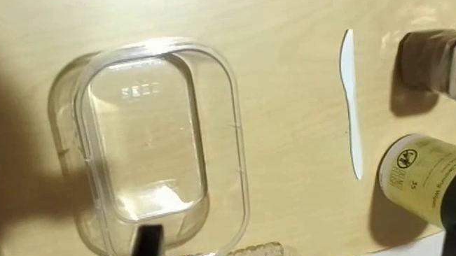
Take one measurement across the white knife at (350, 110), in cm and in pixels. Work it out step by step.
Actual size ≈ 15.4 cm
Endpoints: (345, 34), (356, 176)
Apparent size = sqrt((356 - 345)^2 + (176 - 34)^2) = 142 px
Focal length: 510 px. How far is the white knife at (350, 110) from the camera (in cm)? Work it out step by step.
Depth = focal length * actual size / apparent size = 510 * 15.4 / 142 = 55.3 cm
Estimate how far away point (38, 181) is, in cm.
46.5
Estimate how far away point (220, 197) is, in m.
0.529
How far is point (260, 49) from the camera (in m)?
0.489
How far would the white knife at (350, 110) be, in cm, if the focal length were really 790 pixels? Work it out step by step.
Depth = focal length * actual size / apparent size = 790 * 15.4 / 142 = 85.7 cm
